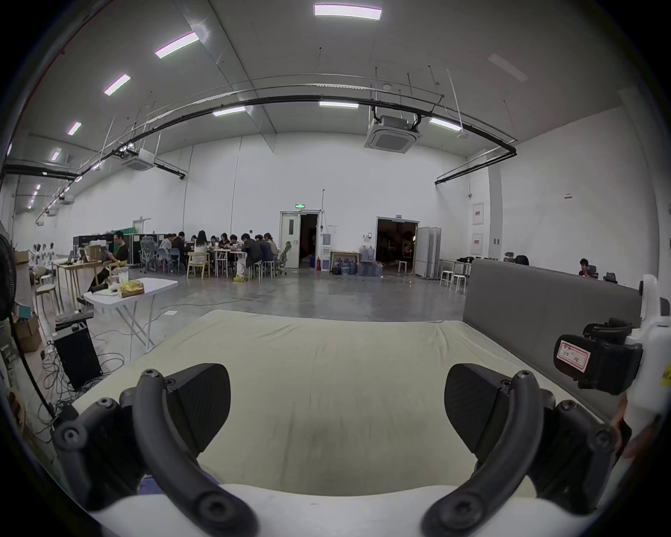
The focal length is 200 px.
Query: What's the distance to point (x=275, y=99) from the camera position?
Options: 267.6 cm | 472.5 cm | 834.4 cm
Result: 267.6 cm
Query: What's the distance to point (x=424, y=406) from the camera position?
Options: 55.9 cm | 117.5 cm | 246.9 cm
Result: 55.9 cm
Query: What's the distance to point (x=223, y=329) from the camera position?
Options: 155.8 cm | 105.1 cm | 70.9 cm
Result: 105.1 cm
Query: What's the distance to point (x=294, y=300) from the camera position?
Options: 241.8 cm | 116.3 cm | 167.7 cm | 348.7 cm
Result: 348.7 cm
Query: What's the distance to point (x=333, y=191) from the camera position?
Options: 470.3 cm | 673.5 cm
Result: 673.5 cm
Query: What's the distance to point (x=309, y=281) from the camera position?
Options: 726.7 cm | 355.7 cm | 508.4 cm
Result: 508.4 cm
